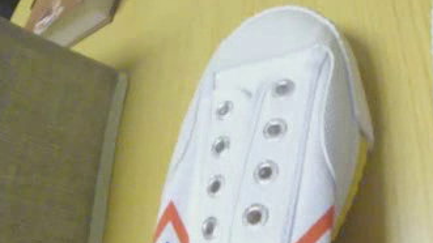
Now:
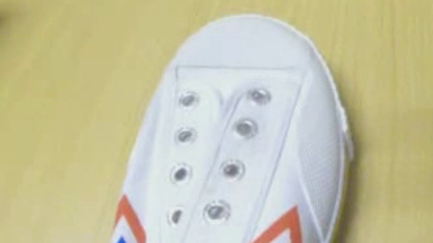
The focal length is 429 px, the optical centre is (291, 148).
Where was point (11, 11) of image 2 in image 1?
[141, 51]
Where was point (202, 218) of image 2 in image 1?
moved
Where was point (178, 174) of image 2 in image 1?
moved
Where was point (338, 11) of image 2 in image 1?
out of view
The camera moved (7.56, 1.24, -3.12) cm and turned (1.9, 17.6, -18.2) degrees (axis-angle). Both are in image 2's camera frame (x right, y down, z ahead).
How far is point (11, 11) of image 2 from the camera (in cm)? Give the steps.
In image 1: (141, 51)
Lens distortion: too large to triangulate
Depth ≈ 31.4 cm
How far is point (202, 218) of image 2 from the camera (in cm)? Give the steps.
In image 1: it moved, so can't triangulate
Depth ≈ 14.5 cm
